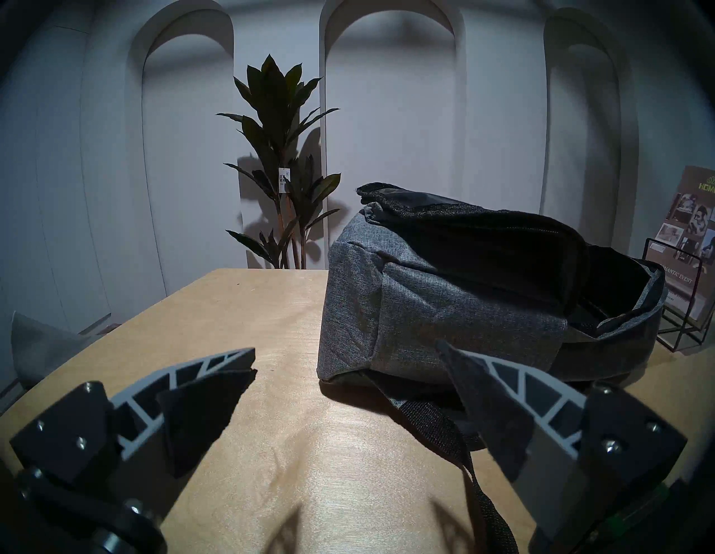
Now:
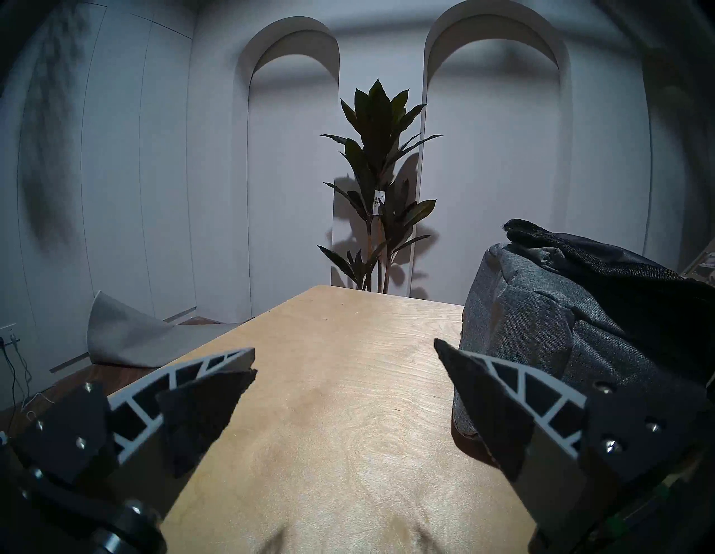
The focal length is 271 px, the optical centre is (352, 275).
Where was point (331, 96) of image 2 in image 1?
[226, 73]
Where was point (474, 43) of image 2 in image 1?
[371, 16]
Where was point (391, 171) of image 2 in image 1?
[295, 147]
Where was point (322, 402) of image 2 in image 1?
hidden
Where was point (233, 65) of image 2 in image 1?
[126, 50]
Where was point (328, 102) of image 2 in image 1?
[224, 80]
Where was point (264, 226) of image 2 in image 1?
[168, 216]
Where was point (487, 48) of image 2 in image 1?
[383, 20]
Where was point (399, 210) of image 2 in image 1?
[306, 186]
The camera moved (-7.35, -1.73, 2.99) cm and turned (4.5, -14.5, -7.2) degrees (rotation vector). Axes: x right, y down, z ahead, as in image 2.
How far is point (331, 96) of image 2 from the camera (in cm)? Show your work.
Same point in image 1: (226, 73)
Lens distortion: too large to triangulate
Depth by eye ≈ 169.1 cm
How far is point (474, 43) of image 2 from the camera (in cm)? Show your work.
Same point in image 1: (371, 16)
Lens distortion: too large to triangulate
Depth by eye ≈ 137.2 cm
